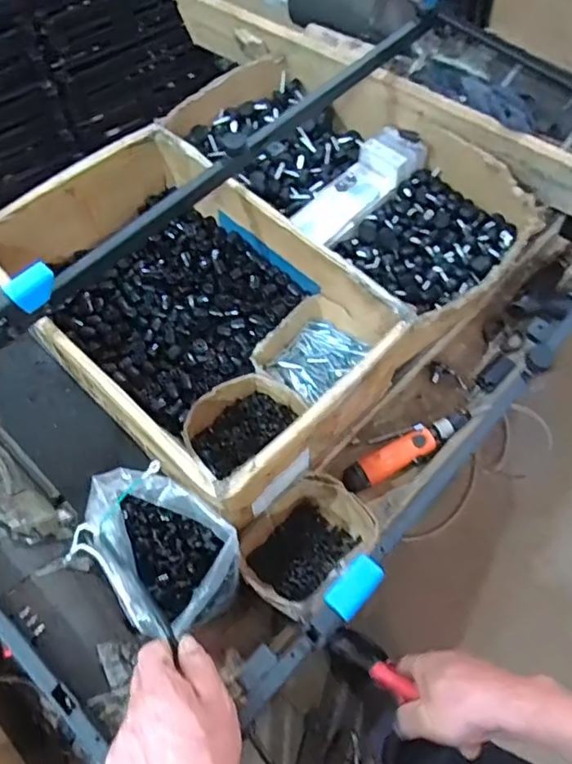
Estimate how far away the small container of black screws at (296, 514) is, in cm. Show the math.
Edge pixels: (355, 495), (260, 598)
Physical size ≈ 18.1 cm
Apparent size = √((355 − 260)² + (598 − 495)²) = 140 px
Focal length ≈ 570 px
Distance = focal length × physical size / apparent size = 570 × 18.1 / 140 = 73.7 cm
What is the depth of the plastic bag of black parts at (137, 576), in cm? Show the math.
Edge pixels: (91, 479), (232, 598)
Physical size ≈ 20.6 cm
Apparent size = √((232 − 91)² + (598 − 479)²) = 185 px
Distance = focal length × physical size / apparent size = 570 × 20.6 / 185 = 63.5 cm
